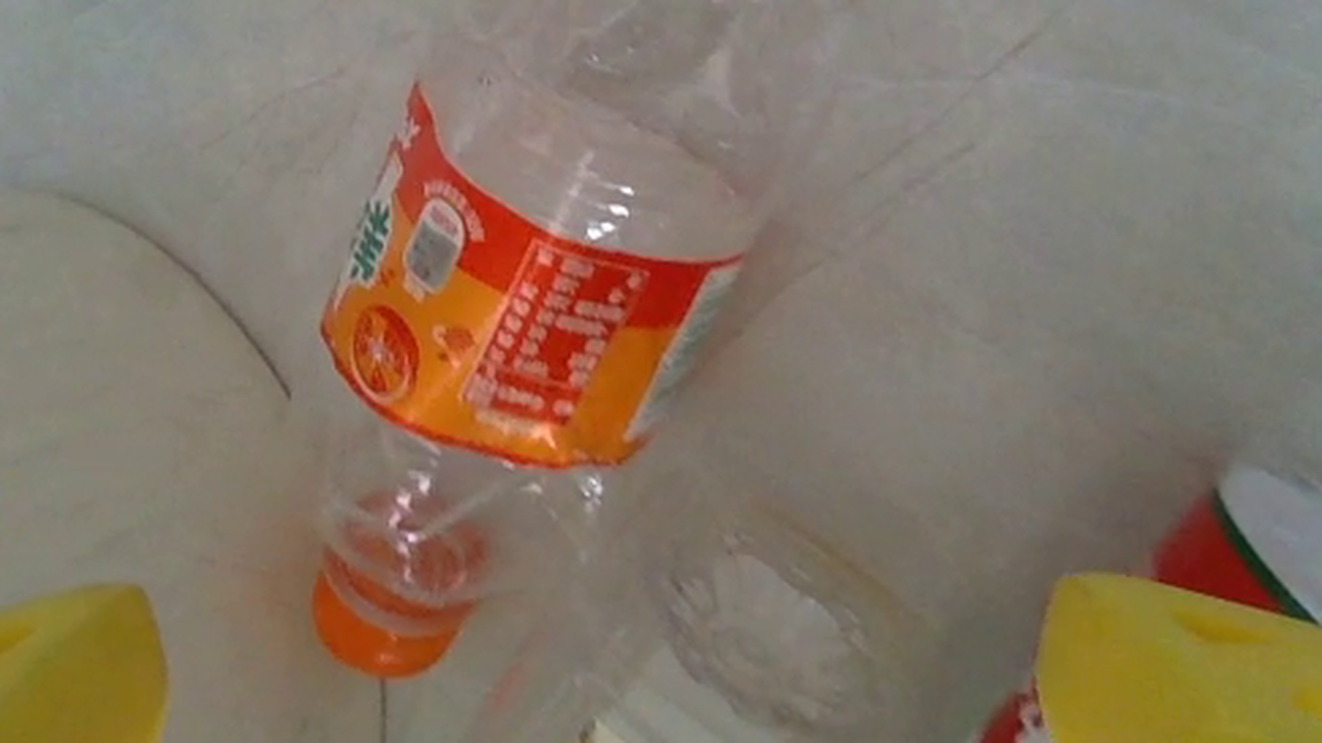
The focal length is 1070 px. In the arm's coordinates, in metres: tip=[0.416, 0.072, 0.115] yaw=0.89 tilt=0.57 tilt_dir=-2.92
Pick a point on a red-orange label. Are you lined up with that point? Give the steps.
Red-orange label: at (523, 344)
Going straight down, the gripper lands at: (862, 373)
Error right in the picture ≈ -0.036 m
Error up in the picture ≈ 0.012 m
Picture right, in the arm's axes = (cos(yaw), sin(yaw)) = (cos(0.89), sin(0.89)) = (0.629, 0.777)
Picture up, in the arm's axes = (-sin(yaw), cos(yaw)) = (-0.777, 0.629)
Move = error right · picture right + error up · picture up = -0.036 · (0.629, 0.777) + 0.012 · (-0.777, 0.629) = (-0.032, -0.020) m
Goal = tip + move = (0.416, 0.072) + (-0.032, -0.020) = (0.384, 0.052) m
Length of the move = √((-0.032)² + (-0.020)²) = 0.038 m
Lined up (within 0.02 m)? 0.038 ≥ 0.02, so no
